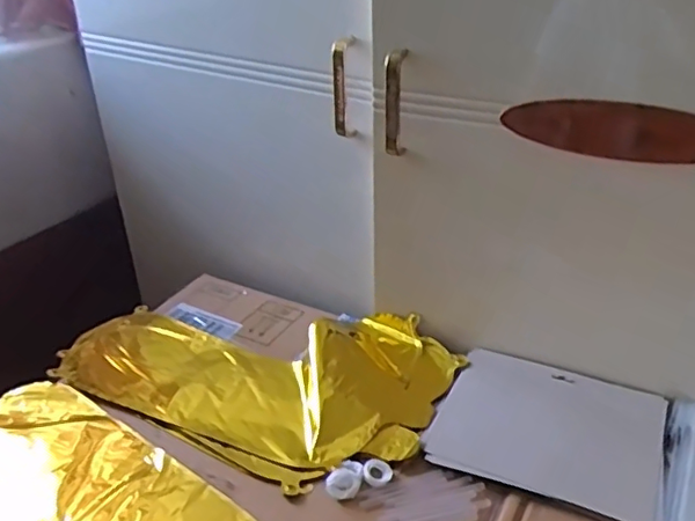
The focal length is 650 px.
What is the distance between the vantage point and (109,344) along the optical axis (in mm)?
770

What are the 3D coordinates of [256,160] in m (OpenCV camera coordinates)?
(-0.176, -0.194, 1.267)

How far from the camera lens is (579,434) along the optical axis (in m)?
0.619

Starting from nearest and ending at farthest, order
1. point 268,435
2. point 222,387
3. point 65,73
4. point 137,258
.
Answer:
1. point 268,435
2. point 222,387
3. point 65,73
4. point 137,258

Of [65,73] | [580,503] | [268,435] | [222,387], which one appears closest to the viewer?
[580,503]

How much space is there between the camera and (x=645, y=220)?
25.27 inches

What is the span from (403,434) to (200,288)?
0.372 metres

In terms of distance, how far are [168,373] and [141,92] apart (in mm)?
570

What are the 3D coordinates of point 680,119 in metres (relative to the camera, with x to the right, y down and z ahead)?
(0.274, -0.116, 0.534)

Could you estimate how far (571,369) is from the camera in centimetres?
70.2

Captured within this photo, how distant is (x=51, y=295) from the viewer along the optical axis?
4.169ft

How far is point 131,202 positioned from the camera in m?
1.146

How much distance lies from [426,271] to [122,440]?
363 mm

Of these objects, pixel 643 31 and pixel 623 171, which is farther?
pixel 643 31

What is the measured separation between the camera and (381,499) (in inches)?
22.25

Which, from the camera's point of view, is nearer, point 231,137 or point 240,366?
point 240,366

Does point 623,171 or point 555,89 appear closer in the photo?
point 623,171

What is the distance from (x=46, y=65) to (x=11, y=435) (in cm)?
60.7

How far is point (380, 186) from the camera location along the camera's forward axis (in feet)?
2.290

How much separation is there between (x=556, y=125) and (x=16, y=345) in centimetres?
111.6

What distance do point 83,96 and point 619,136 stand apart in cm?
89.1

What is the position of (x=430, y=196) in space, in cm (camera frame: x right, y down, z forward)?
(8.8, -6.9, 69.7)

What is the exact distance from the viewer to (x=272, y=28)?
1.597 metres
